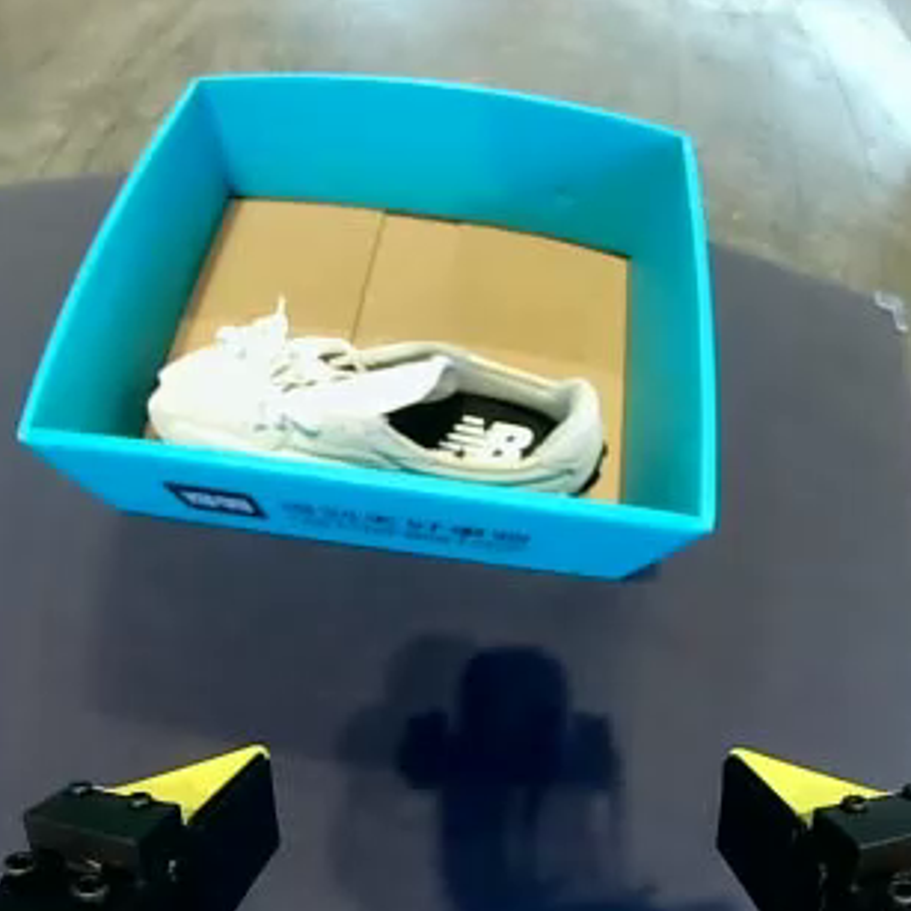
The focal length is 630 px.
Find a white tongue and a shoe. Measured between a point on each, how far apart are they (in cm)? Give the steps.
White tongue: at (384, 390), depth ≈ 31.7 cm
Shoe: at (277, 405), depth ≈ 32.7 cm
Gap in the image plane ≈ 6.4 cm
Depth gap = 32.7 - 31.7 = 1.0 cm
Straight-line distance = √(gap in the image plane² + depth gap²) = √(6.4² + 1.0²) = 6.5 cm
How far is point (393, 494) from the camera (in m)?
0.291
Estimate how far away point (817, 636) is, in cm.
44.7
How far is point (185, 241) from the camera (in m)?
0.397
